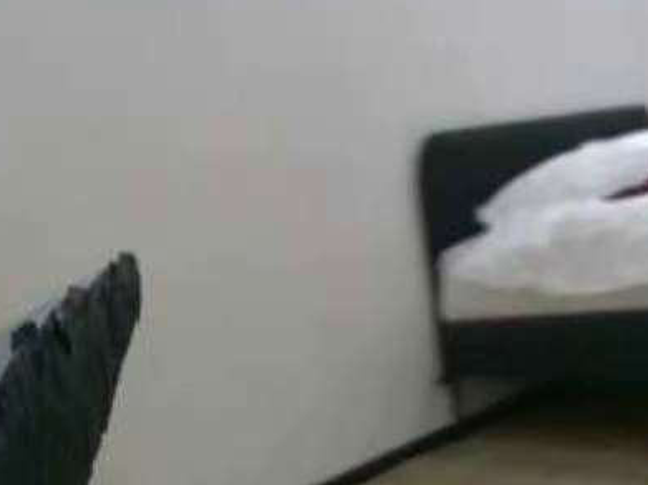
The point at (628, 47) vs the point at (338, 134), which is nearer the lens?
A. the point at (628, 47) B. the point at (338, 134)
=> B. the point at (338, 134)
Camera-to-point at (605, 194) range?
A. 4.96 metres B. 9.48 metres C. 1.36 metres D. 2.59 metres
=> D. 2.59 metres
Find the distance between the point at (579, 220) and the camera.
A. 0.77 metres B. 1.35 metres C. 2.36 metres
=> C. 2.36 metres
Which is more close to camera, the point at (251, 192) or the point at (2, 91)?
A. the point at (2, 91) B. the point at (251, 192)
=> A. the point at (2, 91)
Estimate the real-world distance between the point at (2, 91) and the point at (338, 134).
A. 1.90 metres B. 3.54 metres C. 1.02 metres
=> C. 1.02 metres
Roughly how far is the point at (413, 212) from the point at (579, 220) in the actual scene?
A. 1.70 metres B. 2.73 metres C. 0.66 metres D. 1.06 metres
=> C. 0.66 metres
